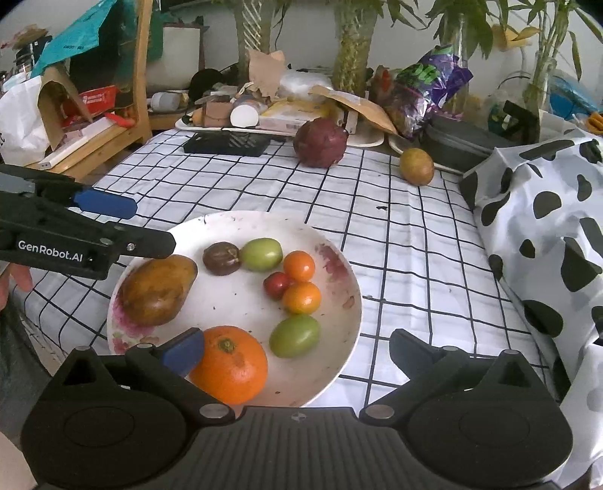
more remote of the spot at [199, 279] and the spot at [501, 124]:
the spot at [501, 124]
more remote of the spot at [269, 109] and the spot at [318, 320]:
the spot at [269, 109]
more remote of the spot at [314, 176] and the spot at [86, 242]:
the spot at [314, 176]
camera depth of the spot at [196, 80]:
801mm
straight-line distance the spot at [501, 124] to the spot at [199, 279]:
639mm
